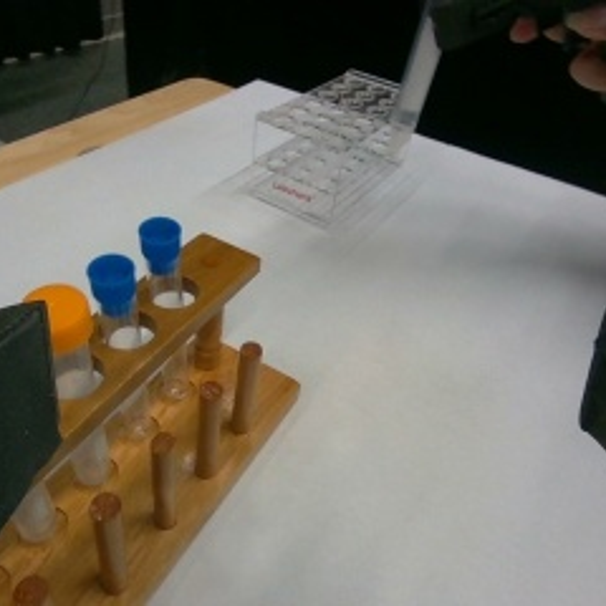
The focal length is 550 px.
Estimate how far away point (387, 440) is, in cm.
29.6
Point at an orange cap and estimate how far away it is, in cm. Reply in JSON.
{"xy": [64, 299], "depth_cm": 16.9}
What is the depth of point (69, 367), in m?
0.177
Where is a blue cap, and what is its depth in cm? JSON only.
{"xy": [162, 231], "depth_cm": 21.1}
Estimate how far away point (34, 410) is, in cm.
8.0
